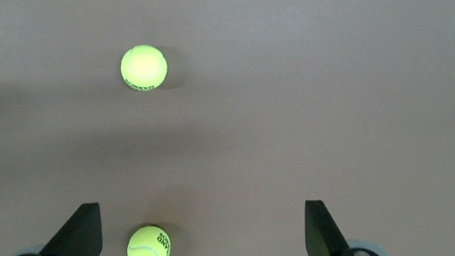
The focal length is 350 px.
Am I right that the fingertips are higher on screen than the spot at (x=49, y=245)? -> Yes.
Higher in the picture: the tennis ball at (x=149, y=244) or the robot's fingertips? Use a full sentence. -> In the picture, the robot's fingertips appear higher than the tennis ball at (x=149, y=244).
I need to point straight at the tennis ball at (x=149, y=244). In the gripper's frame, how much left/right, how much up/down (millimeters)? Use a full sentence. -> The in-plane displacement from the gripper axis to the tennis ball at (x=149, y=244) amounts to 102mm to the left and 229mm down.
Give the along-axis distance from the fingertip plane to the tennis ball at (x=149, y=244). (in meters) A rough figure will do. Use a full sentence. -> Counting only the direction the gripper points, the tennis ball at (x=149, y=244) is ahead of the jaw tips by 0.34m.
